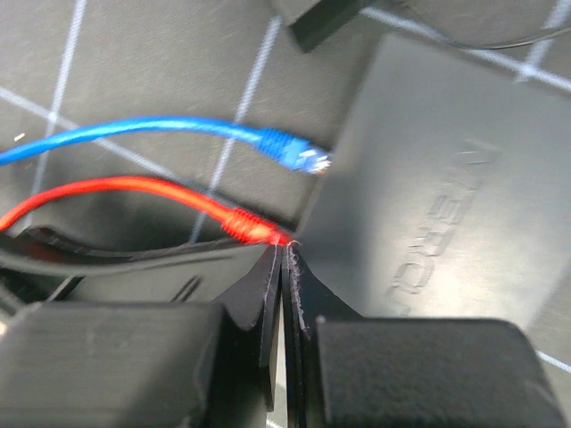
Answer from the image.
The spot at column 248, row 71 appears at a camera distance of 16.8cm.
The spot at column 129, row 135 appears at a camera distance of 18.8cm.
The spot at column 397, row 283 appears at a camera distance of 14.4cm.
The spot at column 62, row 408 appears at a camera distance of 2.9cm.
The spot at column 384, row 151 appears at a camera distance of 13.7cm.
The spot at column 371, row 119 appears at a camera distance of 13.8cm.
